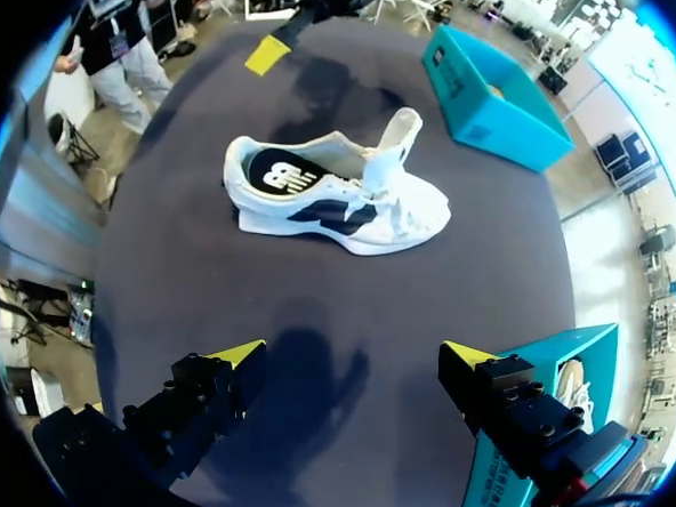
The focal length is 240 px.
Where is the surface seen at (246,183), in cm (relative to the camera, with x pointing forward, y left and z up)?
(22.7, 9.5, 7.2)

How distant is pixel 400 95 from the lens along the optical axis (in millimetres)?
426

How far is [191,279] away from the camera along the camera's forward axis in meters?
0.28

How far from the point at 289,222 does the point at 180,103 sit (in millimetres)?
409

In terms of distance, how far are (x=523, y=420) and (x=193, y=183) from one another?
1.381ft

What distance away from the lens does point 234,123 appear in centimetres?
35.3

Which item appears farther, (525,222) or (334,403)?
(525,222)

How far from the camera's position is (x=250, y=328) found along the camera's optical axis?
0.28 m

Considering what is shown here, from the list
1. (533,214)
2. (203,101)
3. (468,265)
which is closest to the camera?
(468,265)

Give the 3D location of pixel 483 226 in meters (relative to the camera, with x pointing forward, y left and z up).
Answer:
(0.360, -0.250, 0.048)

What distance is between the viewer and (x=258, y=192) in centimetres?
23.1

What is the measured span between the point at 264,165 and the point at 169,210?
187 millimetres

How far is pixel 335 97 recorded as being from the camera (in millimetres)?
396

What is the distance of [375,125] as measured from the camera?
0.39m

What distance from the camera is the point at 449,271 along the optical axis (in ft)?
1.08

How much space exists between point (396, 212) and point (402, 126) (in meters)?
0.10

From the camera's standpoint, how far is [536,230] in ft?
1.26

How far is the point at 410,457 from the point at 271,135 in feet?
1.79

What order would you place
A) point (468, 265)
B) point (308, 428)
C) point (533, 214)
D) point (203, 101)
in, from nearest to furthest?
point (308, 428), point (468, 265), point (203, 101), point (533, 214)

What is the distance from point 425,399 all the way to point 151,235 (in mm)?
464

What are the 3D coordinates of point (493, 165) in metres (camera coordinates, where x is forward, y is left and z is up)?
(0.409, -0.328, 0.192)

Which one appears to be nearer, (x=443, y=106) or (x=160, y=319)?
(x=160, y=319)

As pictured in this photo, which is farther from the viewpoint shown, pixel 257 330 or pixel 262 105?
pixel 262 105
